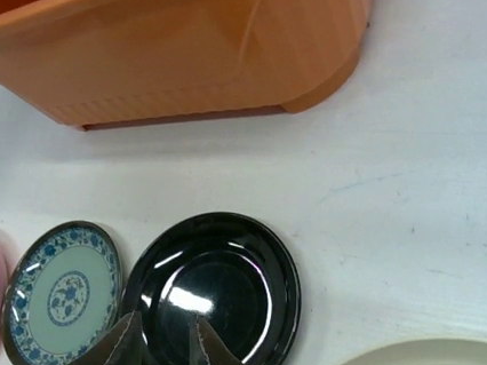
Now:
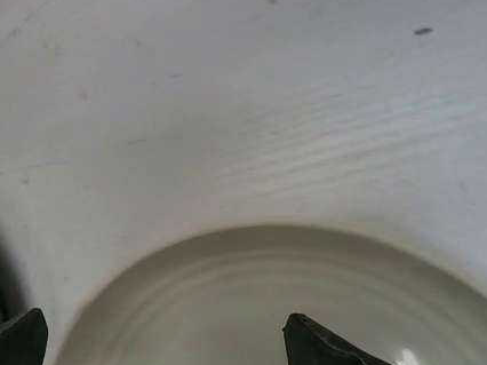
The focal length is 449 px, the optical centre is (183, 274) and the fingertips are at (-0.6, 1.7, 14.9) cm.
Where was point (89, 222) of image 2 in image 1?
[377, 305]
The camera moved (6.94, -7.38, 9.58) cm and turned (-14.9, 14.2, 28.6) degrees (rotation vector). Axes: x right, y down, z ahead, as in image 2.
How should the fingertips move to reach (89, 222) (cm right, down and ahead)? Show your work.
Match in image 1: (377, 305)
Lens distortion: small
Without the rotation = (377, 305) rotated by (14.9, -14.2, -28.6) degrees = (227, 125)
Shift in x = 227 - 89 = 138 px
Pixels from centre = 227 - 183 = 44 px
Depth = (focal length * move right - pixels from centre * move ahead) / shift = (449 * 6.94 - 44 * 9.58) / 138 = (3116.06 - 421.52) / 138 = 2694.54 / 138 = 19.5 cm
Right of the camera = (x - centre x) * depth / focal length = (89 - 183) * 19.5 / 449 = -4.1 cm
Down from the camera = (y - centre y) * depth / focal length = (222 - 274) * 19.5 / 449 = -2.3 cm
Offset = (right, down, depth) - fingertips = (-4.1, -2.3, 19.5) - (-0.6, 1.7, 14.9) = (-3.5, -4.0, 4.6) cm
Between the fingers? no
